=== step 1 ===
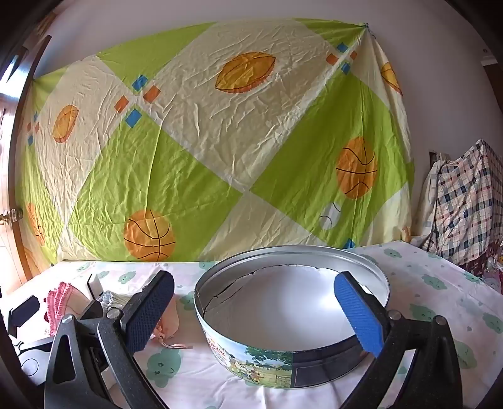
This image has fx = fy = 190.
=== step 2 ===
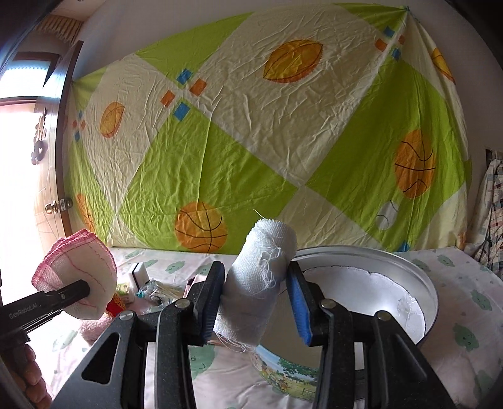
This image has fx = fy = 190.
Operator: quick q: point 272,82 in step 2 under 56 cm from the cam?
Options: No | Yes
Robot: Yes
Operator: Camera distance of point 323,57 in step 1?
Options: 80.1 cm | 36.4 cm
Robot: 36.4 cm
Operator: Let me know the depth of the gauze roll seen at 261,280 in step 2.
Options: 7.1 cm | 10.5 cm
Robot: 10.5 cm
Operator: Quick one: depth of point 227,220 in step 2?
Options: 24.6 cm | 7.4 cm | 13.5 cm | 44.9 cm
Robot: 44.9 cm
